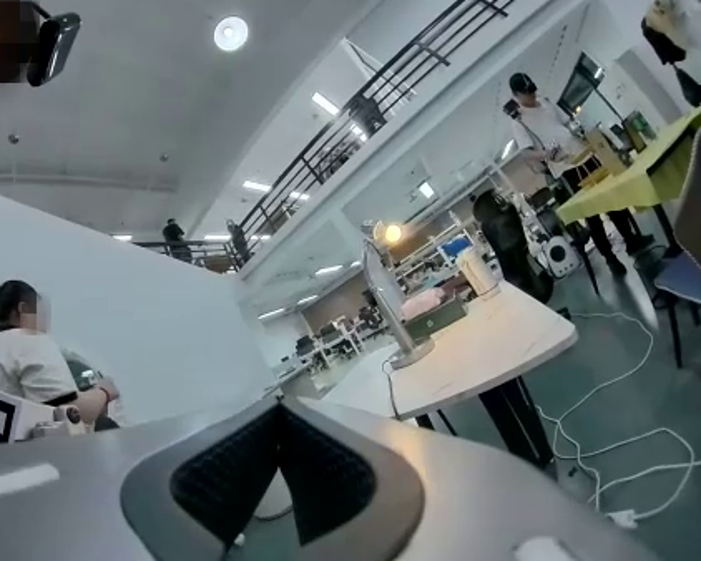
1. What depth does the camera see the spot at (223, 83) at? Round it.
358 centimeters.
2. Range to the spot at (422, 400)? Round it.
44 centimeters.
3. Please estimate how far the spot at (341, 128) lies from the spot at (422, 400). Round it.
423 centimeters.
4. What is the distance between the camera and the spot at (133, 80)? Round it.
245 centimeters.
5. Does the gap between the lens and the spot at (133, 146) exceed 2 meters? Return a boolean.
True
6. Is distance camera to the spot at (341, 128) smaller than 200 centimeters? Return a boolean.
False
